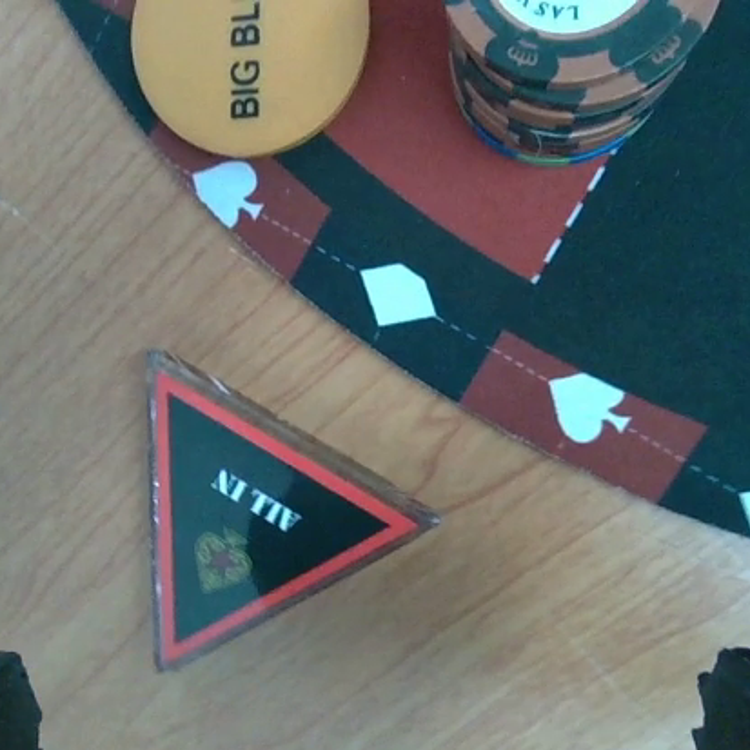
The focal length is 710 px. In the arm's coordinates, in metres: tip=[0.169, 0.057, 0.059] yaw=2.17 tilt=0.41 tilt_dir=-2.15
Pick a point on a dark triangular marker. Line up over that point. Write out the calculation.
Dark triangular marker: at (266, 516)
Where the gripper would land: (408, 592)
Offset right in the picture ≈ -0.027 m
Offset up in the picture ≈ 0.017 m
Picture right, in the arm's axes = (cos(yaw), sin(yaw)) = (cos(2.17), sin(2.17)) = (-0.564, 0.826)
Picture up, in the arm's axes = (-sin(yaw), cos(yaw)) = (-0.826, -0.564)
Move = offset right * picture right + offset up * picture up = -0.027 * (-0.564, 0.826) + 0.017 * (-0.826, -0.564) = (0.001, -0.032) m
New position = tip + move = (0.169, 0.057) + (0.001, -0.032) = (0.170, 0.025) m
Length of the move = sqrt(0.001^2 + (-0.032)^2) = 0.032 m
Lined up to begin with (within 0.02 m)? 0.032 >= 0.02, so no
